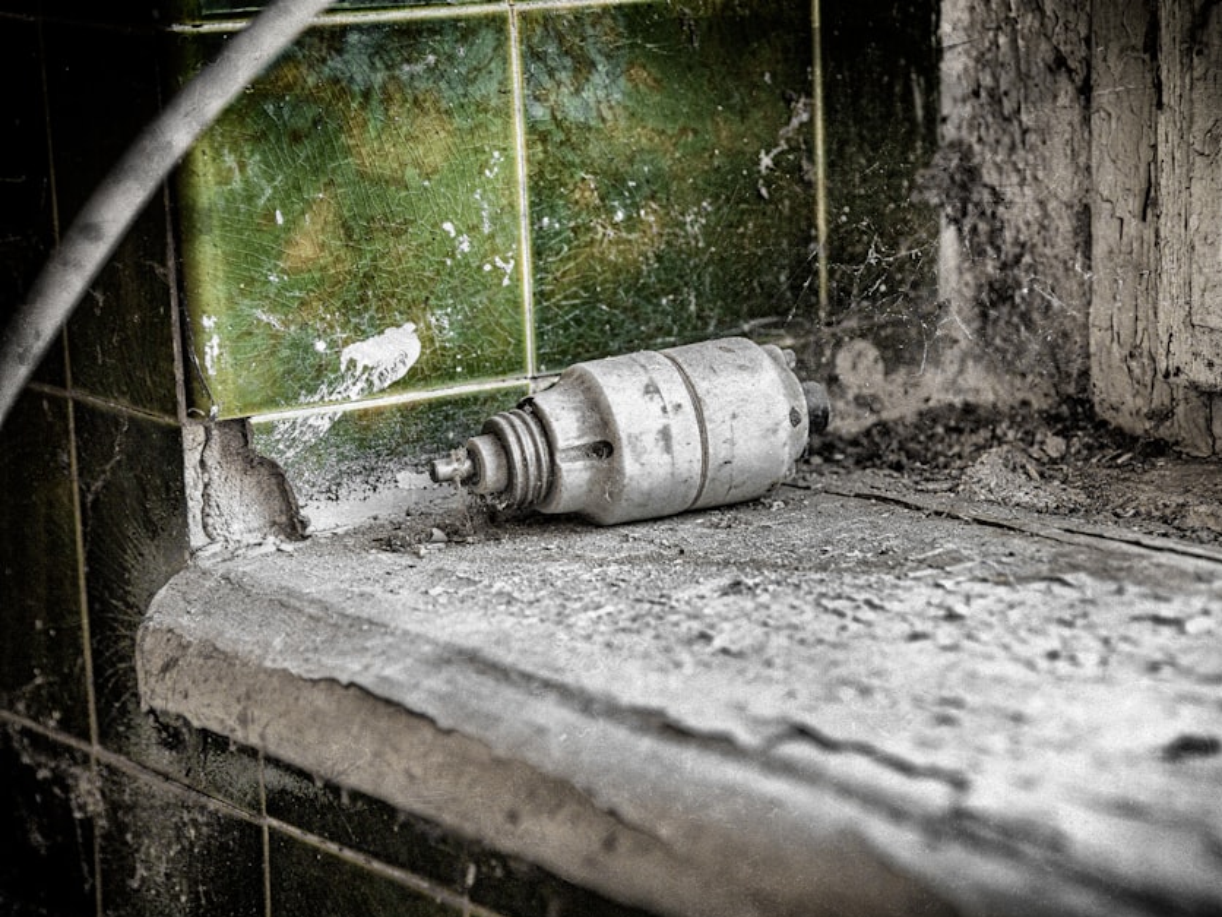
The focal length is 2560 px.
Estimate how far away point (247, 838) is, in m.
1.073
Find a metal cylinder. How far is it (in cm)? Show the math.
Pixel: (649, 435)
Endpoints: (433, 476), (825, 399)
Size in the image = √((825 - 433)² + (476 - 399)²) = 399 px
Actual size ≈ 16.6 cm
Distance from the camera = focal length · actual size / size in the image = 2560 · 16.6 / 399 = 106.5 cm
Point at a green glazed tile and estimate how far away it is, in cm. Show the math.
Pixel: (357, 220)
Endpoints: (263, 410), (456, 21)
Size in the image = √((456 - 263)² + (410 - 21)²) = 434 px
Actual size ≈ 18.0 cm
Distance from the camera = focal length · actual size / size in the image = 2560 · 18.0 / 434 = 106.2 cm
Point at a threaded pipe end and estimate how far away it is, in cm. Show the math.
Pixel: (522, 457)
Endpoints: (515, 408), (532, 506)
Size in the image = √((532 - 515)² + (506 - 408)²) = 99 px
Actual size ≈ 4.1 cm
Distance from the camera = focal length · actual size / size in the image = 2560 · 4.1 / 99 = 106.0 cm
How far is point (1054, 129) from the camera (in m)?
1.181
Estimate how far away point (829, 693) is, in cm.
89.9
